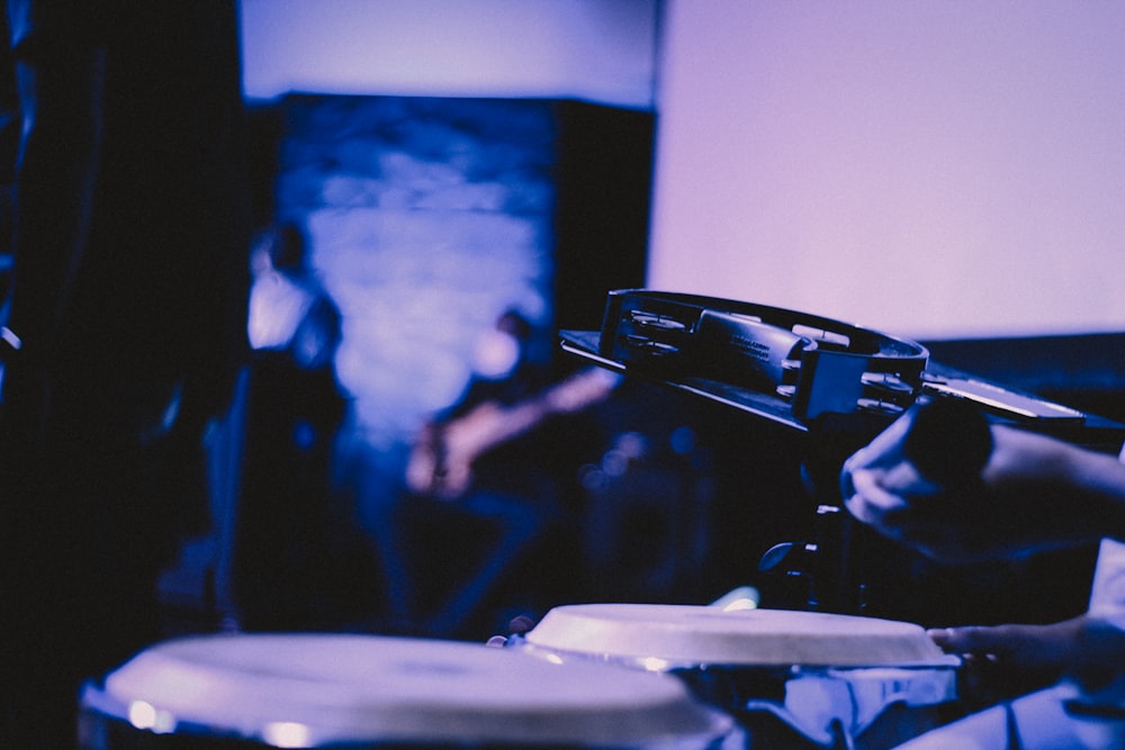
whats closer to the camera the white drum head @ <735, 638> or pixel <218, 260>
Answer: That's the white drum head @ <735, 638>.
From this vantage point, how far off is pixel <47, 585>?
Answer: 4.4ft.
is pixel <57, 295> further away than 8ft from cam
Answer: Nope
What is the depth value of pixel <957, 198>?
Answer: Pixel <957, 198> sits about 5.4ft away.
For the log: distance between pixel <218, 260> and the white drum head @ <735, 638>?
Answer: Close to 1.9ft.
